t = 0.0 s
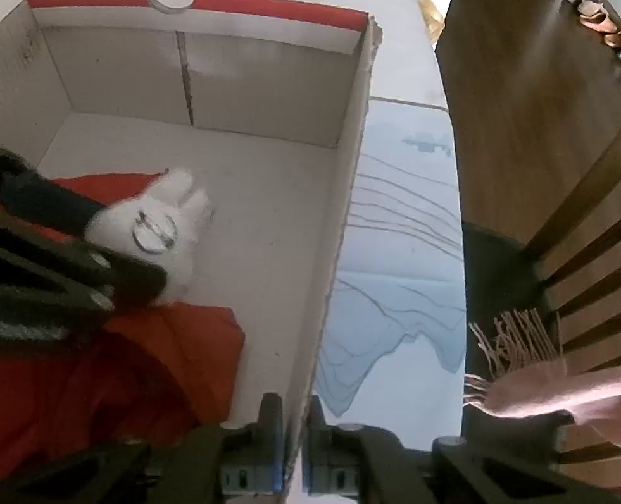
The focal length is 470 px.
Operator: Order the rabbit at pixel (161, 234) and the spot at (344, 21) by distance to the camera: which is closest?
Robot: The rabbit at pixel (161, 234).
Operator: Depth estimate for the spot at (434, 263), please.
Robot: 27.4 cm.
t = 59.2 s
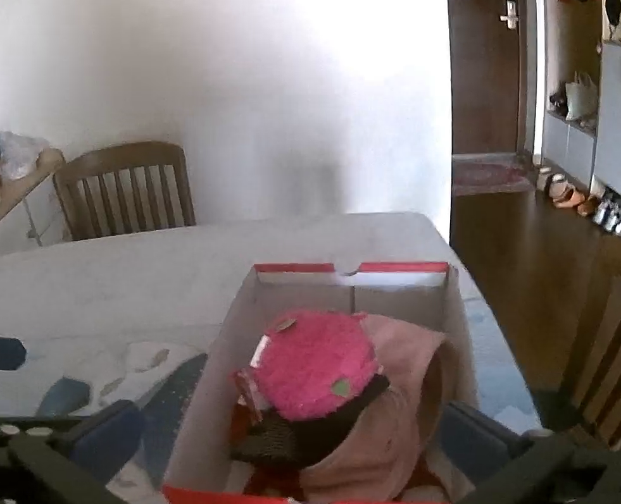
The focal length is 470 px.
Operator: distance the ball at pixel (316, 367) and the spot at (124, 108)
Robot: 133.3 cm.
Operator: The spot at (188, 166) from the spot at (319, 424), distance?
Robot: 129.8 cm.
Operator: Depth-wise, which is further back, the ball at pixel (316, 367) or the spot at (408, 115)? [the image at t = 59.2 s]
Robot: The spot at (408, 115).
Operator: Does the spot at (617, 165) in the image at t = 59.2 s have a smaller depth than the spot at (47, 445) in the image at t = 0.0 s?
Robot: Nope.
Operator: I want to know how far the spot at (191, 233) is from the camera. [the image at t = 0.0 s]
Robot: 19.3 cm.
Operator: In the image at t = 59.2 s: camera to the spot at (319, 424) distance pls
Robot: 33.2 cm.
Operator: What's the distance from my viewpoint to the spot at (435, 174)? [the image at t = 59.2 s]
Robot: 155.4 cm.
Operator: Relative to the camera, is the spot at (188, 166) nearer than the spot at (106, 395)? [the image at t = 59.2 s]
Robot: Nope.
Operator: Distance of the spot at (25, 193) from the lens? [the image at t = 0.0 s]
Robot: 16.5 cm.
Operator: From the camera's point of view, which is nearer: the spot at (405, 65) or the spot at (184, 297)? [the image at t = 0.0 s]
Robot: The spot at (184, 297).
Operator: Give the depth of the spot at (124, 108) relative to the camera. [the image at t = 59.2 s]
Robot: 138.4 cm.
